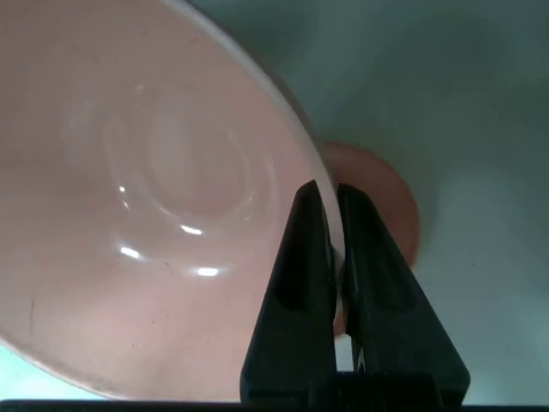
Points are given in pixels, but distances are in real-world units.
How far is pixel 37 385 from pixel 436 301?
0.271m

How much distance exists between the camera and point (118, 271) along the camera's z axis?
17.6 centimetres

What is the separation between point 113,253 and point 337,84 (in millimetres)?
313

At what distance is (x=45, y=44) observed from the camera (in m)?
0.141

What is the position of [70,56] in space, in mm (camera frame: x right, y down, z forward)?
(-76, -56, 144)

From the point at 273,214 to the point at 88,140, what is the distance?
8.8 centimetres

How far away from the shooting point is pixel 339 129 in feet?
1.181

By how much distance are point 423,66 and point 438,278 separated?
0.255 metres

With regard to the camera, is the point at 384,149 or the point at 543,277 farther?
the point at 384,149

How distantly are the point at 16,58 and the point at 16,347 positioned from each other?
0.111 meters

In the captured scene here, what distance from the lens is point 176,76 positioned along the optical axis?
0.454 ft

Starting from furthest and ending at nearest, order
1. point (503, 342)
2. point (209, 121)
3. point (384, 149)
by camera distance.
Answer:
point (384, 149) → point (503, 342) → point (209, 121)

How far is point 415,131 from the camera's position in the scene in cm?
33.5

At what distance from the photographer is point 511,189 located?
269 mm

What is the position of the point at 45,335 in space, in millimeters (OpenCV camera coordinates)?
(-94, 54, 160)

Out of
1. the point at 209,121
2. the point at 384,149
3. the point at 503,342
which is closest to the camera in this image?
the point at 209,121

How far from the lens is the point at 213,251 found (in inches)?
6.74

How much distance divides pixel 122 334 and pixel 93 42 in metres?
0.118

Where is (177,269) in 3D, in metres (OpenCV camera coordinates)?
(-0.044, 0.030, 0.176)

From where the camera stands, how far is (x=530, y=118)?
1.015 feet

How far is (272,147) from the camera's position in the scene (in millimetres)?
133

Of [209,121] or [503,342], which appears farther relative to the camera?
[503,342]
